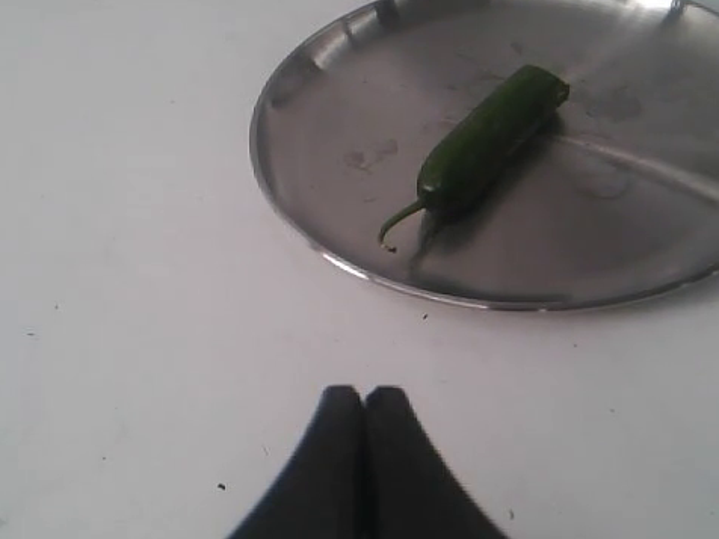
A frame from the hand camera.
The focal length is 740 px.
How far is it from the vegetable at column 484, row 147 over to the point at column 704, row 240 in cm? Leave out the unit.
9.9
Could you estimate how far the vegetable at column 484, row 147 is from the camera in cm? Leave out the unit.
33.5
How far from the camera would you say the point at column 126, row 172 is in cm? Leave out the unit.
39.1
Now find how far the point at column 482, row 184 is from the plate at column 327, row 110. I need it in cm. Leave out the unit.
10.8
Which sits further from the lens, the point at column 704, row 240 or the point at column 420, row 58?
point at column 420, row 58
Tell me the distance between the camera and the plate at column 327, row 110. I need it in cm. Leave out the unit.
39.9
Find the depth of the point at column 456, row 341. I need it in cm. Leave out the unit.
28.9
